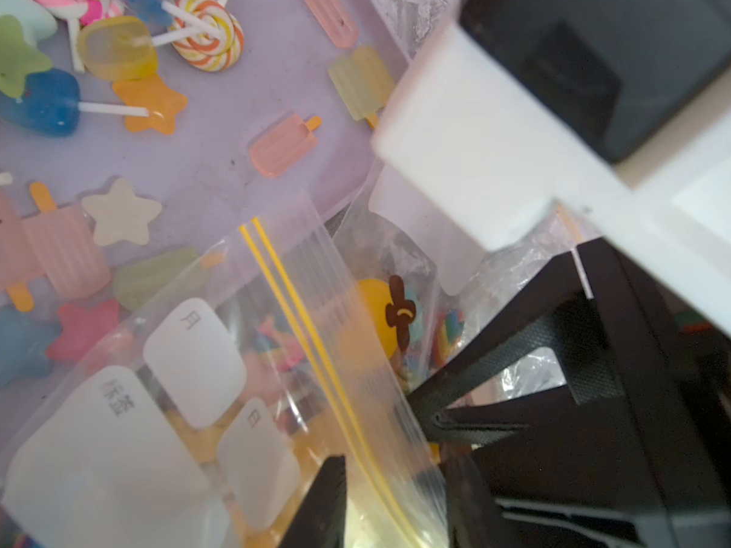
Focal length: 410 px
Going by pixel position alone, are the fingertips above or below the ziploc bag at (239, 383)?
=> below
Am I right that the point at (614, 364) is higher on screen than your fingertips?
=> yes
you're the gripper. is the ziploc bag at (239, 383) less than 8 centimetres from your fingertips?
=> yes
